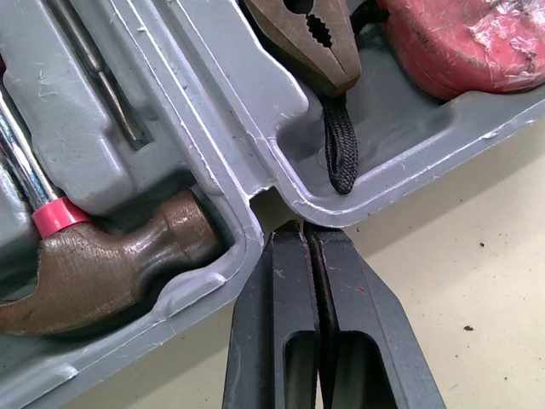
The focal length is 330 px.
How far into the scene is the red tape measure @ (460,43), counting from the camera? about 86 millimeters
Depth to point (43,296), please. about 87 millimeters
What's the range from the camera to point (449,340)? about 98 millimeters
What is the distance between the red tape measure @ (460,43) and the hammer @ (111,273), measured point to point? about 108 millimeters
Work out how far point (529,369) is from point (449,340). about 24 millimeters
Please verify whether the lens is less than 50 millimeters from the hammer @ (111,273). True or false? false
